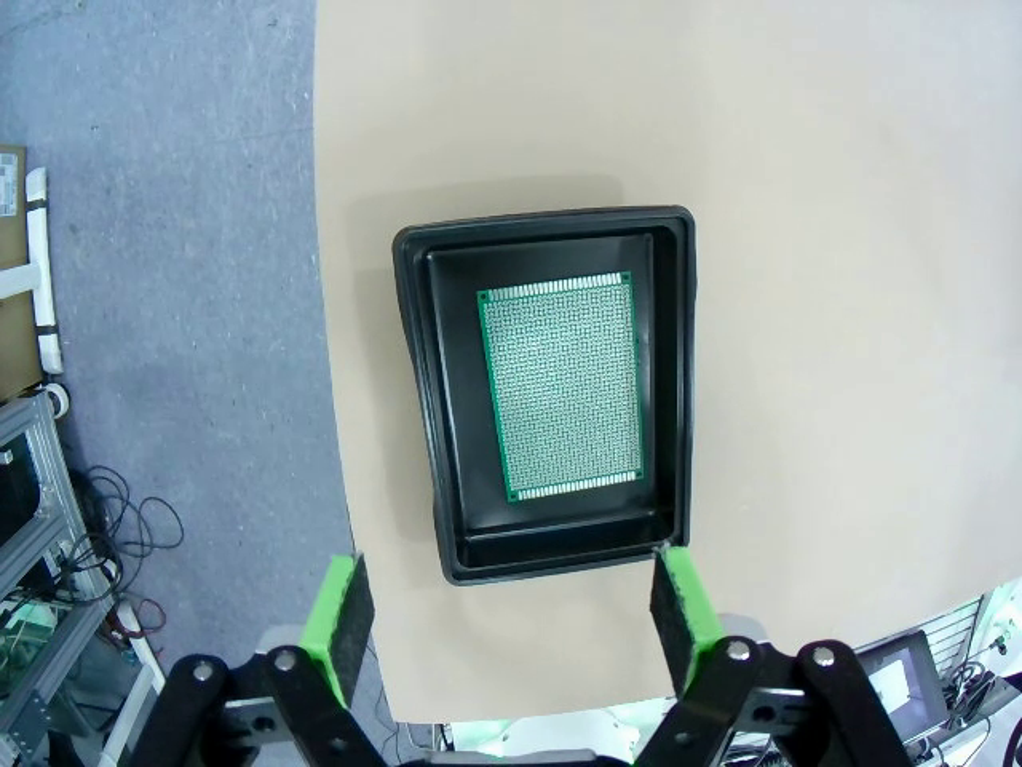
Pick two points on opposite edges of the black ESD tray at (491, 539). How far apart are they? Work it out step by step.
Actual span ≈ 13.1 cm
Edge pixels: (421, 407), (691, 377)
Apparent span = √((691 − 421)² + (407 − 377)²) = 272 px
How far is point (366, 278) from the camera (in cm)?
27.6
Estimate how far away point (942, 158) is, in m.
0.283
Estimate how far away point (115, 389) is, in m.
1.115
